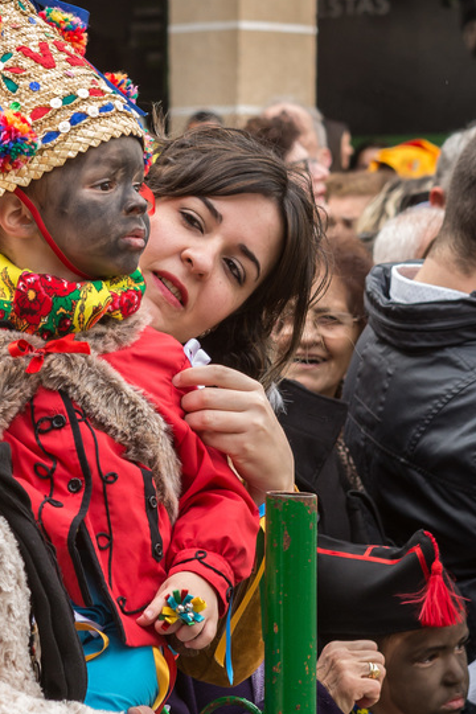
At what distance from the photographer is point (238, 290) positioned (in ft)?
7.79

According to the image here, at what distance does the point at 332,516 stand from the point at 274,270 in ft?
1.83

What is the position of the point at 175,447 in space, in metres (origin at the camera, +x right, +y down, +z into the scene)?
(-0.09, 0.13, 2.04)

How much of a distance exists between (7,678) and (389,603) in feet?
3.22

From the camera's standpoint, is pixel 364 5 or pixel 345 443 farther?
pixel 364 5

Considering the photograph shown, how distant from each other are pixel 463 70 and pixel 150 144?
30.5ft

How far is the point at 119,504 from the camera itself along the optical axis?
6.18 feet

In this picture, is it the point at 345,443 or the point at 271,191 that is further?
the point at 345,443

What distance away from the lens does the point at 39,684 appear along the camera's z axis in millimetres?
1610

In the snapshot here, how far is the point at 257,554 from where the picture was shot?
82.9 inches

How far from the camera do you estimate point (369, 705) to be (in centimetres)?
241

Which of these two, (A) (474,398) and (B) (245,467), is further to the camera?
(A) (474,398)

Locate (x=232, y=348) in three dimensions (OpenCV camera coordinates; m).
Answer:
(-0.01, -0.01, 2.53)

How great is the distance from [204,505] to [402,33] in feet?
31.8

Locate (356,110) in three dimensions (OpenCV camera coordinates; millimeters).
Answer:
(899, -1875, 11283)

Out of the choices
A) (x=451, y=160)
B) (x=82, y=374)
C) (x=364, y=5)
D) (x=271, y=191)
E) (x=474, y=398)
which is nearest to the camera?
(x=82, y=374)

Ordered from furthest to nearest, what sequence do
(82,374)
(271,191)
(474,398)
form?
1. (474,398)
2. (271,191)
3. (82,374)

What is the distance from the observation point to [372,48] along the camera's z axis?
11215mm

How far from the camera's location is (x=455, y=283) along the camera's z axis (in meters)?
3.11

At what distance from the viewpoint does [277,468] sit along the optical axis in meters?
2.14

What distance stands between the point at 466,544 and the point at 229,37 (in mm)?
5914

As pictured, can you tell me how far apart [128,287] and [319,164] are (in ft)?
12.5

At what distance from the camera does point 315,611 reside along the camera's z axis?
6.42 feet
